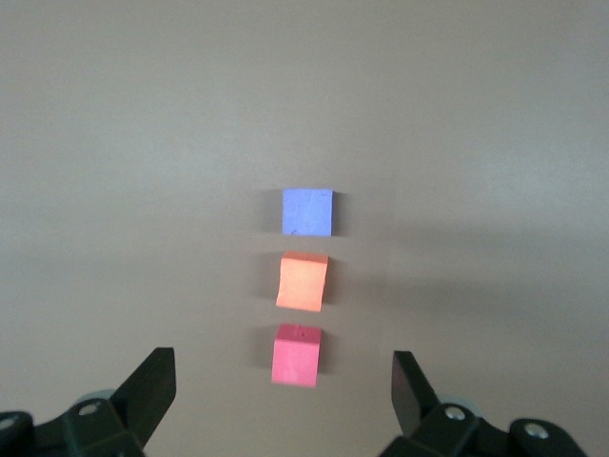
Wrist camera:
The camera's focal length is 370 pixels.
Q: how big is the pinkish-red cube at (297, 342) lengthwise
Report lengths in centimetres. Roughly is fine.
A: It's about 8 centimetres long.
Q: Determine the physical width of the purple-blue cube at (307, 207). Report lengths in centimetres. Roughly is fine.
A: My estimate is 6 centimetres.
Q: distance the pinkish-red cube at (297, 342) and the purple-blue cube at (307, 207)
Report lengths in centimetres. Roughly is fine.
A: About 18 centimetres apart.
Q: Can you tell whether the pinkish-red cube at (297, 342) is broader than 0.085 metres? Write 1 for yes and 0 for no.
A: 0
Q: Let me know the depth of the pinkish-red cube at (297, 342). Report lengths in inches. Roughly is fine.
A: Somewhere near 19 inches.
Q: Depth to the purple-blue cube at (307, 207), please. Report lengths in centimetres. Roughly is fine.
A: The purple-blue cube at (307, 207) sits about 46 centimetres away.
